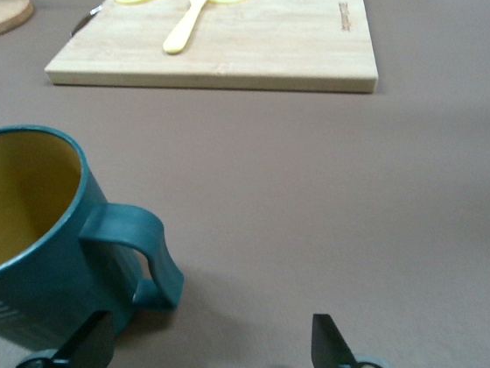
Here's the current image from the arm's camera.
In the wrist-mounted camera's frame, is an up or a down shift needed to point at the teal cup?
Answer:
up
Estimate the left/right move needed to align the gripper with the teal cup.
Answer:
left 0.054 meters
